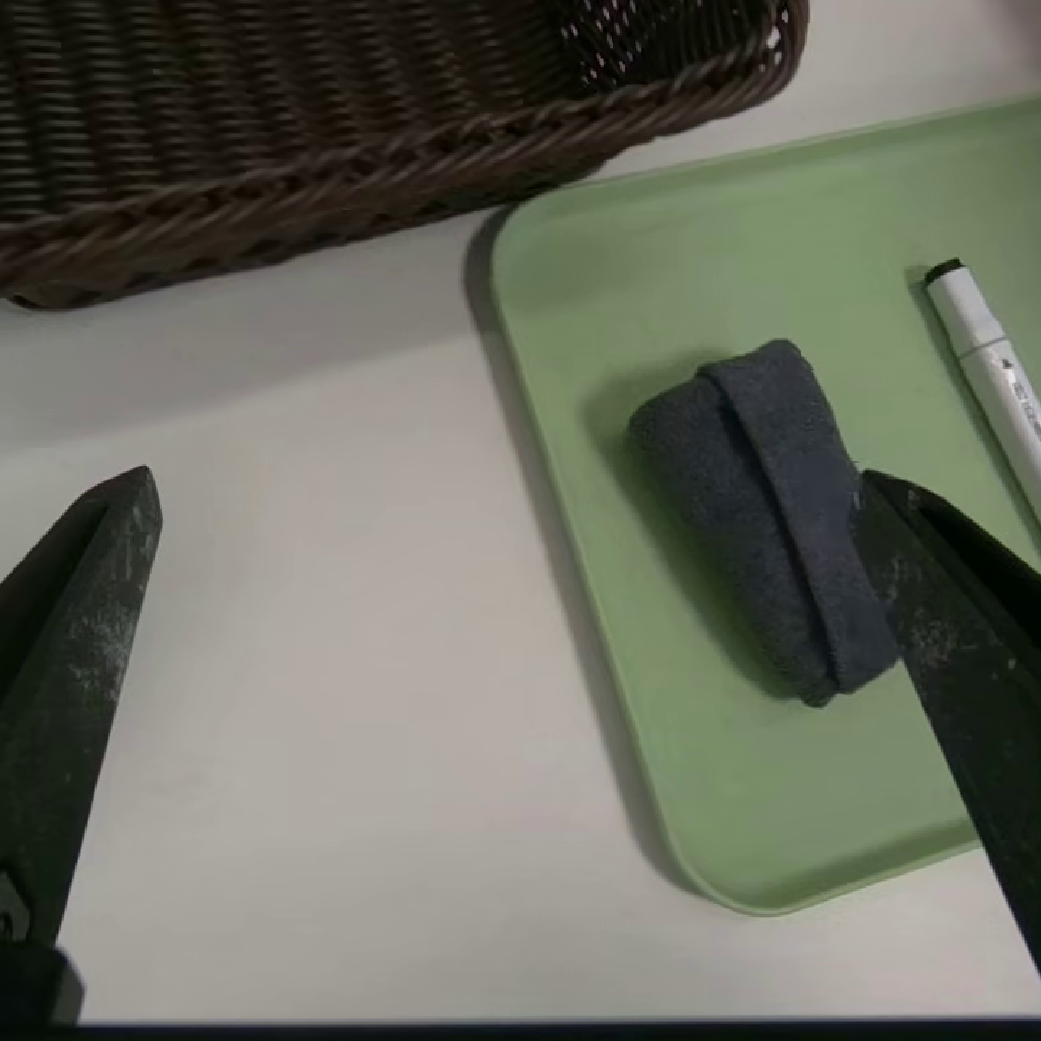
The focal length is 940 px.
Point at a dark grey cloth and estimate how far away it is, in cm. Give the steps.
Position in the image: (736, 435)
Edges: (701, 370), (879, 673)
Size in the image = sqrt((879 - 701)**2 + (673 - 370)**2) = 351 px
True size ~ 11.3 cm
Distance from the camera = focal length * true size / size in the image = 940 * 11.3 / 351 = 30.3 cm
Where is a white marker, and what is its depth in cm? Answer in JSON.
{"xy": [980, 341], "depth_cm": 35.2}
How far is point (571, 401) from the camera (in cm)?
34.9
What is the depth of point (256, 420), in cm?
33.8
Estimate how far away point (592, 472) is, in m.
0.343
